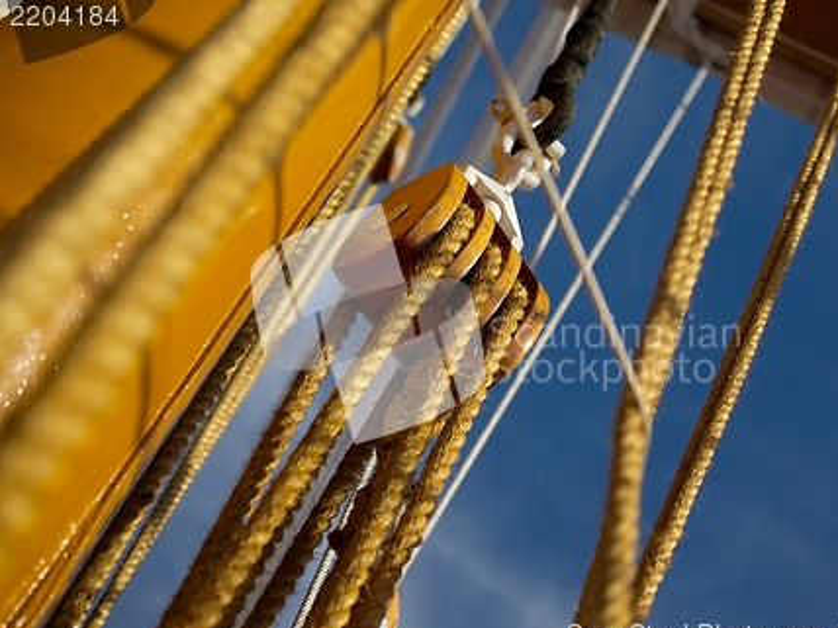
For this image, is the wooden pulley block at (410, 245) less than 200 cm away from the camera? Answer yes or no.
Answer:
Yes
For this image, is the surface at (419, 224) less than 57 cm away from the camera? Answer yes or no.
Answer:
No
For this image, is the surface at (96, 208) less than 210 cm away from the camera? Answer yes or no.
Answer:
Yes
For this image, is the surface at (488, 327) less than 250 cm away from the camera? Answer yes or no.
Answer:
Yes
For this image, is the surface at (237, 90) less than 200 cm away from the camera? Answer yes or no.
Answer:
Yes
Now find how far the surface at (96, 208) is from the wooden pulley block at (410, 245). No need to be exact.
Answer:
32 cm
